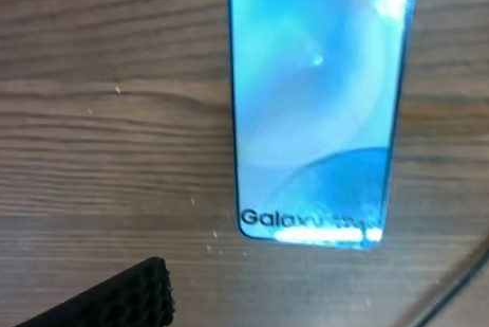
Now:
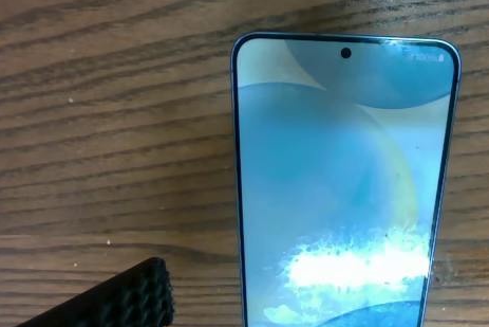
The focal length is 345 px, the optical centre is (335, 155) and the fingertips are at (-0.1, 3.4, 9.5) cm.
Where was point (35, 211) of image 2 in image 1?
[55, 57]
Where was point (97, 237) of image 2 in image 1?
[108, 84]
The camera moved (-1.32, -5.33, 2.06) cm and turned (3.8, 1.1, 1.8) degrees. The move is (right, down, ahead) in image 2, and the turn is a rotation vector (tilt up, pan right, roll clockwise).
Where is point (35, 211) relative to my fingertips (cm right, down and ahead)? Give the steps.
Match in image 1: (55, 57)
Lens distortion: small
Corrected for the turn = (55, 57) rotated by (-3.8, -1.1, -1.8) degrees = (46, 89)
Disparity in y = 89 - 211 = -122 px
Pixels from centre = 89 - 155 = -66 px
Depth = (focal length * move down - pixels from centre * move ahead) / disparity = (345 * (-5.33) - (-66) * 2.06) / (-122) = (-1838.85 - (-135.96)) / (-122) = -1702.89 / (-122) = 14.0 cm
Right of the camera: about -12.4 cm
Down from the camera: about 2.3 cm
From the fingertips = (right, down, depth) - fingertips = (-12.4, 2.3, 14.0) - (-0.1, 3.4, 9.5) = (-12.3, -1.1, 4.5) cm
Between the fingers? no
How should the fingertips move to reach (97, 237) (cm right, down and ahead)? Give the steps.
Match in image 1: (108, 84)
Lens distortion: small
Corrected for the turn = (108, 84) rotated by (-3.8, -1.1, -1.8) degrees = (99, 114)
Disparity in y = 114 - 237 = -123 px
Pixels from centre = 114 - 155 = -41 px
Depth = (focal length * move down - pixels from centre * move ahead) / disparity = (345 * (-5.33) - (-41) * 2.06) / (-123) = (-1838.85 - (-84.46)) / (-123) = -1754.39 / (-123) = 14.3 cm
Right of the camera: about -10.0 cm
Down from the camera: about 3.5 cm
From the fingertips = (right, down, depth) - fingertips = (-10.0, 3.5, 14.3) - (-0.1, 3.4, 9.5) = (-9.9, 0.1, 4.8) cm
Between the fingers? no
